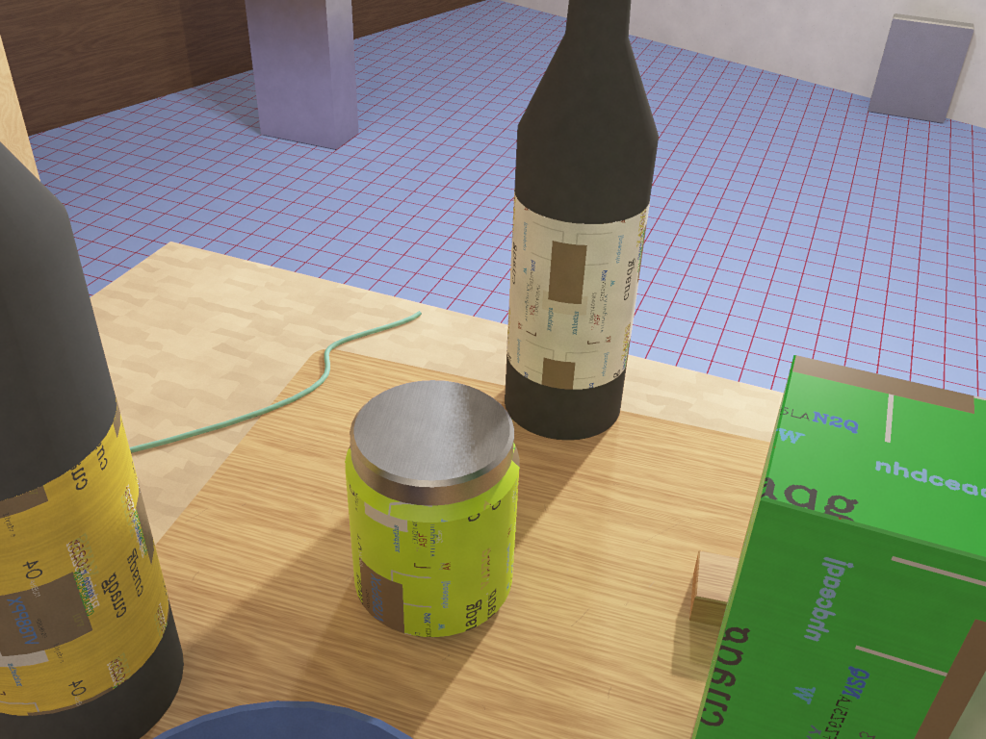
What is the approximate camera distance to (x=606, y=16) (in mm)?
459

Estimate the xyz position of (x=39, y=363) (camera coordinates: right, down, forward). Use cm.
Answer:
(-14.5, -0.2, 30.4)

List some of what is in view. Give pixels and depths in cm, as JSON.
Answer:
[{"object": "jar", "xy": [432, 506], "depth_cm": 41.3}]

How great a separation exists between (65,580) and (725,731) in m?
0.242

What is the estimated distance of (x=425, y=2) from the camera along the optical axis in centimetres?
351.3

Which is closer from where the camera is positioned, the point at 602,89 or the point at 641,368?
the point at 602,89

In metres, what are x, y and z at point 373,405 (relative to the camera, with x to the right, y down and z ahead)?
(-0.056, 0.017, 0.444)

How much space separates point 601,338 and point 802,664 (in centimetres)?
27.9

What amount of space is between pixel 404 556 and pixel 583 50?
0.260 meters

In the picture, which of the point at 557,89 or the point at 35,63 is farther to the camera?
the point at 35,63

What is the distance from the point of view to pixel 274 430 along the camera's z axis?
1.929 ft

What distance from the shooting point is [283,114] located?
2.551 metres

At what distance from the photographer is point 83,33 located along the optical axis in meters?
2.568

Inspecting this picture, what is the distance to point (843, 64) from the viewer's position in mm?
3010

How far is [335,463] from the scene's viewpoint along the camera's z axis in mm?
565

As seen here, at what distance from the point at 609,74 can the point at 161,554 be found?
0.340 meters

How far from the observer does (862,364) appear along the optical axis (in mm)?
1820

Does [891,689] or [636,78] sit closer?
[891,689]
